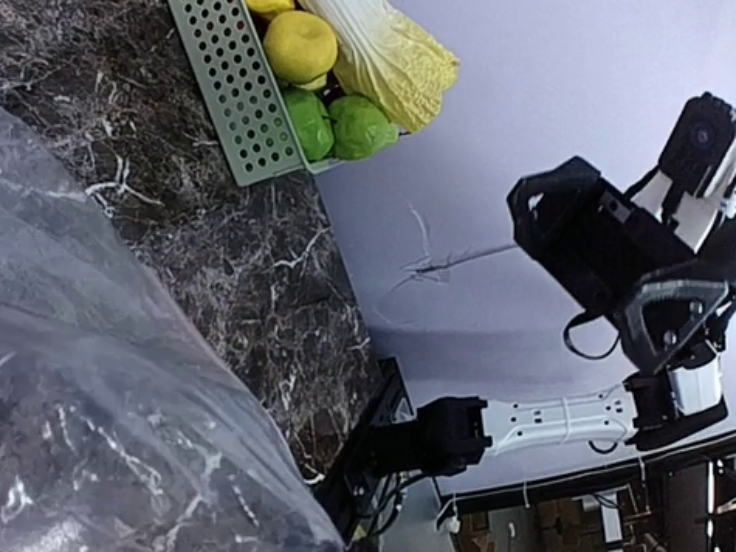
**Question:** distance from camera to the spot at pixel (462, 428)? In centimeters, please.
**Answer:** 57.9 centimeters

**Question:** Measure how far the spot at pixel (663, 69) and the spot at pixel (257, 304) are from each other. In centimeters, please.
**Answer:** 64.0 centimeters

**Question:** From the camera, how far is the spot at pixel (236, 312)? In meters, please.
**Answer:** 0.463 meters

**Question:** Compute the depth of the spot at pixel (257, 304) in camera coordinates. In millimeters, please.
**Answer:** 503 millimeters

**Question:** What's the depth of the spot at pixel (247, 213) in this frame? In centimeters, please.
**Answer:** 52.9 centimeters

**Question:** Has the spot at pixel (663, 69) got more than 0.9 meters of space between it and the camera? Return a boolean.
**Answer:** false

